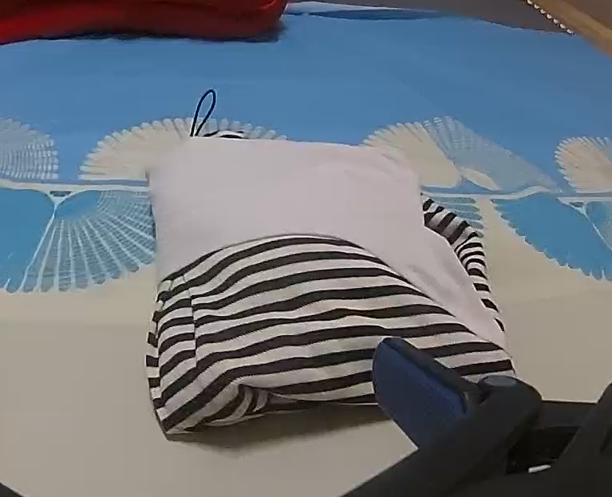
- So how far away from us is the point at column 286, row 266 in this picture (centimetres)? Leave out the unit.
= 39.6
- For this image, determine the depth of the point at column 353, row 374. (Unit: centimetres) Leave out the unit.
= 36.8
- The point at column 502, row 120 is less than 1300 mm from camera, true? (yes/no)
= yes
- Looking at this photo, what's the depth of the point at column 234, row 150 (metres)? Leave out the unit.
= 0.499
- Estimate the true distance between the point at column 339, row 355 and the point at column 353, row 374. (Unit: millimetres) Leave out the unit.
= 16
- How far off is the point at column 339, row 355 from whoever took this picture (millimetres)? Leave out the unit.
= 365
